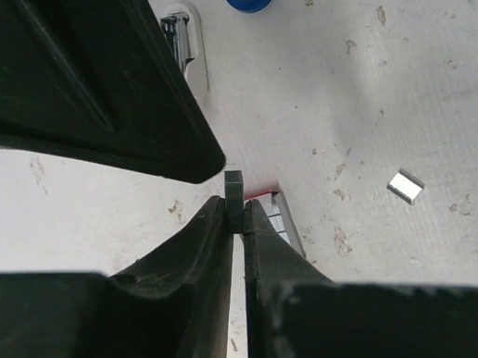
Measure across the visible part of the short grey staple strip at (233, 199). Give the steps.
Physical size ≈ 2.1 cm
Endpoints: (233, 170), (235, 233)
Size in pixels = √((235 - 233)² + (233 - 170)²) = 63 px
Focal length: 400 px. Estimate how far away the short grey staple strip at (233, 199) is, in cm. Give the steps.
Depth = focal length · physical size / size in pixels = 400 · 2.1 / 63 = 13.3 cm
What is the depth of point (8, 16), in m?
0.094
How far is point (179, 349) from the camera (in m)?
0.056
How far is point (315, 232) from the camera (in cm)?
28.2
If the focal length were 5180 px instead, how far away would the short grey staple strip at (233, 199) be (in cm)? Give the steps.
Depth = focal length · physical size / size in pixels = 5180 · 2.1 / 63 = 172.7 cm
